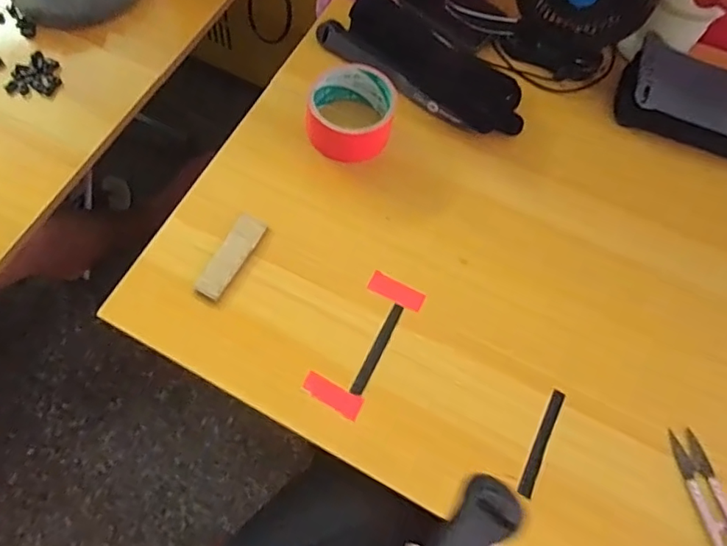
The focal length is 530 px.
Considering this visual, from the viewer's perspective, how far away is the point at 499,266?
495 millimetres

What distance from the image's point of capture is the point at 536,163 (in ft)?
1.75

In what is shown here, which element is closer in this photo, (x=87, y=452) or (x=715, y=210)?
(x=715, y=210)

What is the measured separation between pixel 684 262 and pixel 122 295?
504 mm

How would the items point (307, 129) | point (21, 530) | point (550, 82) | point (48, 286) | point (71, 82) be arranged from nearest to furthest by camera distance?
point (307, 129), point (550, 82), point (71, 82), point (21, 530), point (48, 286)

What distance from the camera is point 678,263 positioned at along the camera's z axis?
51.7 centimetres

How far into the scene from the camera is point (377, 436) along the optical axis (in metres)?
0.43

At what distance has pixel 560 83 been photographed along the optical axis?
23.19 inches

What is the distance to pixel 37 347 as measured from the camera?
0.96 meters

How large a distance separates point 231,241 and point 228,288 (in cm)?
4.4

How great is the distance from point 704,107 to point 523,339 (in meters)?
0.31

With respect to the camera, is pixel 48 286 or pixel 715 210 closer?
pixel 715 210

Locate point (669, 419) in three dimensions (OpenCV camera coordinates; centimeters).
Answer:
(23.5, 10.9, 46.2)

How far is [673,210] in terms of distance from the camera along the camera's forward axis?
0.54 m

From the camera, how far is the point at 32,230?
511 millimetres

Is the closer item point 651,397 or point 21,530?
point 651,397

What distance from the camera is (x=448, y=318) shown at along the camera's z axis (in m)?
0.47

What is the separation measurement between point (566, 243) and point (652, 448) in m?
0.17

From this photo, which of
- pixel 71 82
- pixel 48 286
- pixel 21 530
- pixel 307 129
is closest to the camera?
pixel 307 129

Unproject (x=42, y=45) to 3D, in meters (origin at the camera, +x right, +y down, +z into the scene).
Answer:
(-0.427, -0.301, 0.619)

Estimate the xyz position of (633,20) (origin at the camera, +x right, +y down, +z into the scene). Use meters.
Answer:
(0.263, -0.251, 0.523)

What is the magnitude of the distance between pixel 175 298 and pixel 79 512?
2.135 feet

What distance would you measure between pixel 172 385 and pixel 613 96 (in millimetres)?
824
